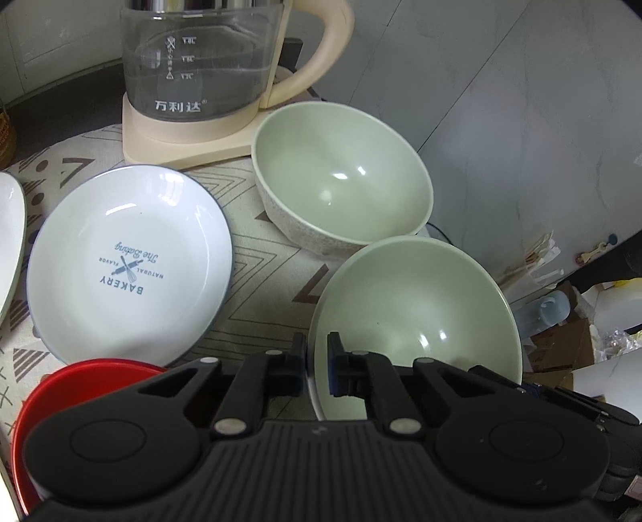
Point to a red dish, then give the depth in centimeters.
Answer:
(80, 382), 10.9 centimeters

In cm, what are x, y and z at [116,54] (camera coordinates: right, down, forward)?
(-25.7, -27.3, 24.0)

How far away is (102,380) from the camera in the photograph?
0.12 m

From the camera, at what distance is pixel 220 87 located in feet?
0.66

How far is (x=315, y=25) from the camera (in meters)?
0.35

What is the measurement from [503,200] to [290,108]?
0.72 meters

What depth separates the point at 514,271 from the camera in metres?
0.53

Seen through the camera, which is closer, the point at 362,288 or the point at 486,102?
the point at 362,288

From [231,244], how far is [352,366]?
0.14 meters

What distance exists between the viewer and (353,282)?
0.19 m

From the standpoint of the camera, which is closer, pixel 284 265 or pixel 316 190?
pixel 284 265

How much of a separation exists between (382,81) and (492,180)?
0.42m

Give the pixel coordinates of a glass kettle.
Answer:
(201, 60)

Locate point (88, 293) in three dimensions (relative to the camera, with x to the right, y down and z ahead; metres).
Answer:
(-0.182, 0.020, 0.186)

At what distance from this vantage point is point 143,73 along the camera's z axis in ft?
0.56

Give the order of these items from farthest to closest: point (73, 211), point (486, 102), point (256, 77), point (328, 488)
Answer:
point (486, 102) > point (256, 77) > point (73, 211) > point (328, 488)

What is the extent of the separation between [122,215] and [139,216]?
16 mm

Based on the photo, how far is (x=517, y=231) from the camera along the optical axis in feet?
2.28

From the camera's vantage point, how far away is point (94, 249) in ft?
0.65
